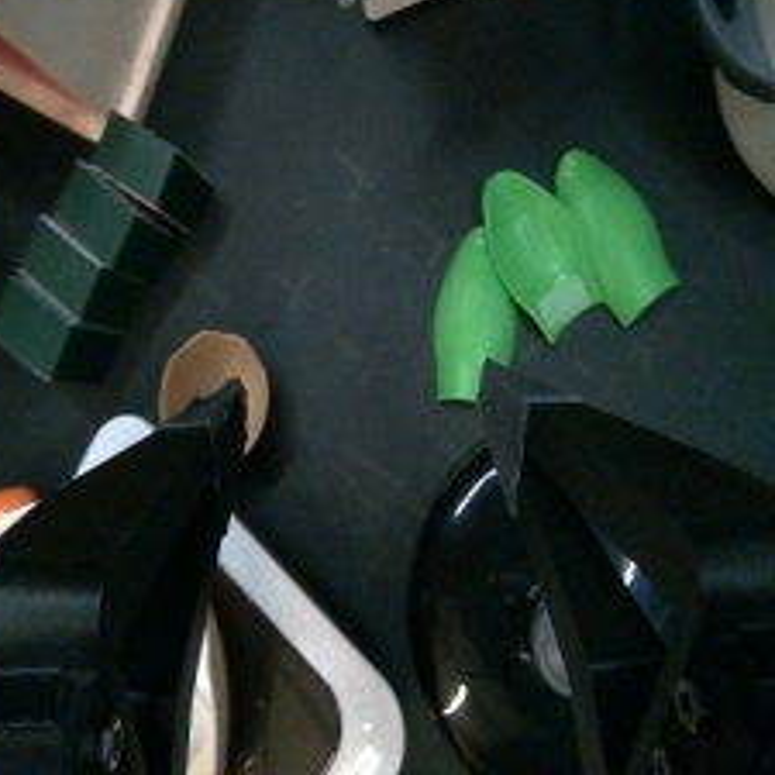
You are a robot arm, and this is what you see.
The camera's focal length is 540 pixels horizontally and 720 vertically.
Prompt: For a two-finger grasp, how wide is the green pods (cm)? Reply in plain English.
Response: It measures about 3.2 centimetres.

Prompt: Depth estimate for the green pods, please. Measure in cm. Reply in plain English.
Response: 21.3 centimetres.

